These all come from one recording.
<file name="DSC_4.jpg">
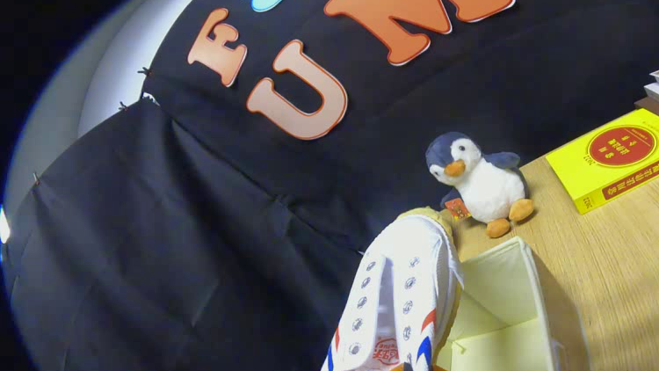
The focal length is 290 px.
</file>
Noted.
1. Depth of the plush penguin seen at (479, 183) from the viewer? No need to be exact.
roughly 471 mm
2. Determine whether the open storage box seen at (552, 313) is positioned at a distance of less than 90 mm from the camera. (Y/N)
N
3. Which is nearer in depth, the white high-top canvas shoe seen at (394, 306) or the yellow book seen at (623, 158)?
the white high-top canvas shoe
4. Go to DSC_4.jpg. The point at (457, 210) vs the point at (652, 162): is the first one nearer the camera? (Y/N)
N
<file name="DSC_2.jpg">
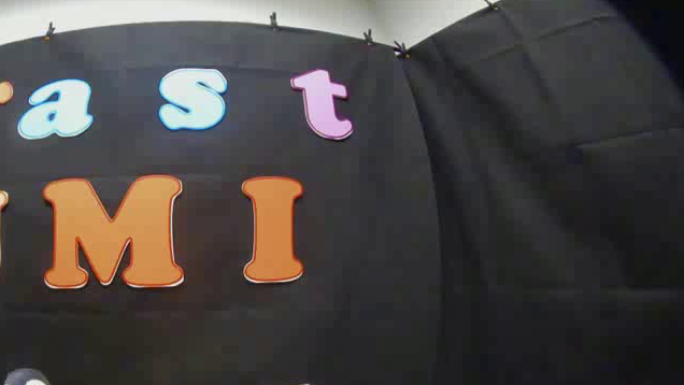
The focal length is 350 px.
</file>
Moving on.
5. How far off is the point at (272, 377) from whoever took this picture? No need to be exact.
roughly 816 mm
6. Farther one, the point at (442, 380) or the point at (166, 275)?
the point at (442, 380)
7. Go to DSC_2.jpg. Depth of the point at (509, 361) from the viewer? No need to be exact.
roughly 858 mm
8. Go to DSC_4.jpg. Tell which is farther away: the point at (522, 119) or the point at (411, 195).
the point at (411, 195)
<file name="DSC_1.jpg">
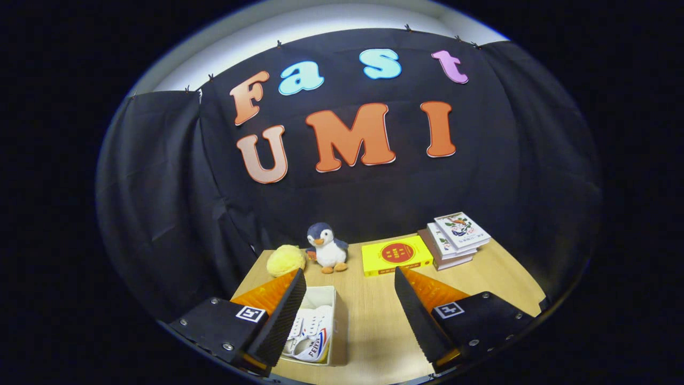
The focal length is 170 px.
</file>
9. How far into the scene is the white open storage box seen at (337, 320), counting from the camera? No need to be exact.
roughly 311 mm
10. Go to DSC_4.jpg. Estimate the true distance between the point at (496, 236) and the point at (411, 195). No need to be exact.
roughly 447 mm
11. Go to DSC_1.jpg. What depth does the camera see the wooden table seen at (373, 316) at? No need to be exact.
roughly 422 mm
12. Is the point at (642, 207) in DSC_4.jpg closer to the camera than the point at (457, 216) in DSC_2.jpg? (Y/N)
Y
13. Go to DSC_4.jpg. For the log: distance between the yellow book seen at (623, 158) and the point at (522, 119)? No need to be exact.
roughly 336 mm
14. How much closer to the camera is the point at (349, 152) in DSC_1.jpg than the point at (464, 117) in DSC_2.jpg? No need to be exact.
348 mm
